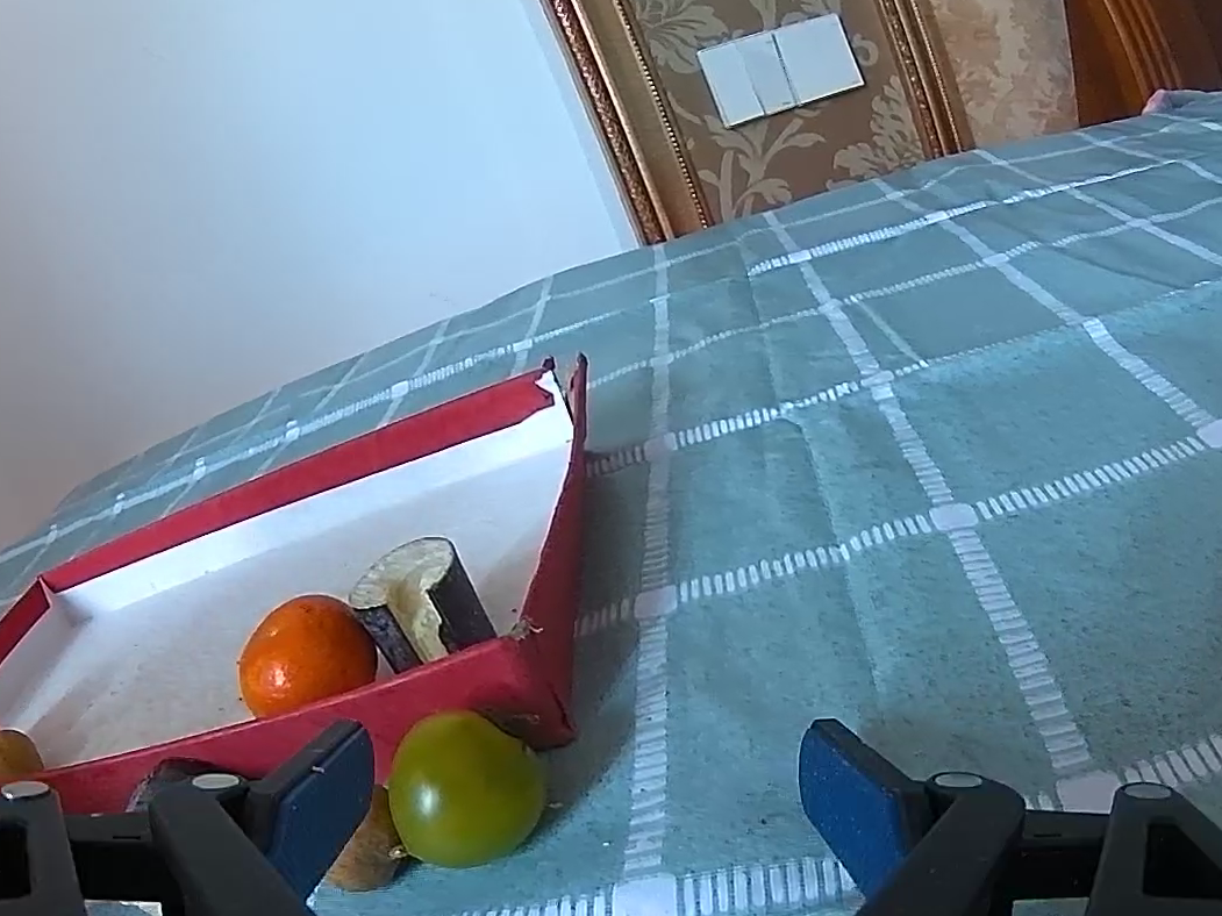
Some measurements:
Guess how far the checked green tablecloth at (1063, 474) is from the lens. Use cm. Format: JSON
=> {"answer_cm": 22.4}
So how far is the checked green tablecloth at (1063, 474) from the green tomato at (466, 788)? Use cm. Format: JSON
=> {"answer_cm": 18.4}
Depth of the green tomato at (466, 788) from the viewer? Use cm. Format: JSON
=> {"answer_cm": 17.2}
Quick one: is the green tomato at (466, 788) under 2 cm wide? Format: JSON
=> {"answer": false}
